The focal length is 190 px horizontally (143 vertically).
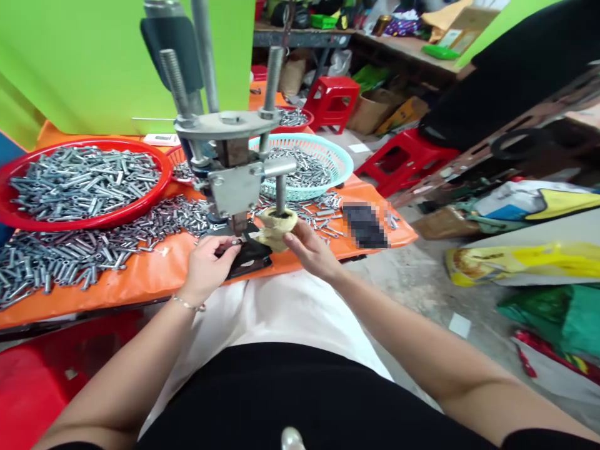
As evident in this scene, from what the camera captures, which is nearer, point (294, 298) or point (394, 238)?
point (294, 298)

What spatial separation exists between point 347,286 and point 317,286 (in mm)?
129

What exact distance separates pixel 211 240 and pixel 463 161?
0.484 m

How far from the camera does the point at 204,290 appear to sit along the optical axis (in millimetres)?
258

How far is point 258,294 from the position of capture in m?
0.415

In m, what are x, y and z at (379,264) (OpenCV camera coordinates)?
(0.439, 0.307, 1.271)

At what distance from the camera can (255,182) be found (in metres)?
0.193

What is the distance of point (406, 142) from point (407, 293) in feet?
3.807

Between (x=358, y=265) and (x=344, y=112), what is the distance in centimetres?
164.3

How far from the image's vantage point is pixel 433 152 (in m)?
1.294

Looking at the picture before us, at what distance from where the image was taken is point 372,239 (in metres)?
0.510

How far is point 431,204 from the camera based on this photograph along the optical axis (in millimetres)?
1710

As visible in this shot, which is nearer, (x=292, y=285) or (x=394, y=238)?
(x=292, y=285)

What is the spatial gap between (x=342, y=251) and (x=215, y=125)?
0.413 metres

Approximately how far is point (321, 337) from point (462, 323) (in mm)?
1258

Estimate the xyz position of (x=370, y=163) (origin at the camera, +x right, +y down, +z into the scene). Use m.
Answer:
(0.478, -0.578, 1.533)

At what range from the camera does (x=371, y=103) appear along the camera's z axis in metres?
1.867

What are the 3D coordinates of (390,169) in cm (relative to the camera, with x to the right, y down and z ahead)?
(70.7, -60.2, 180.7)

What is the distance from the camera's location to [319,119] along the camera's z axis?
1.862 meters

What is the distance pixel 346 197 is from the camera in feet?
1.887
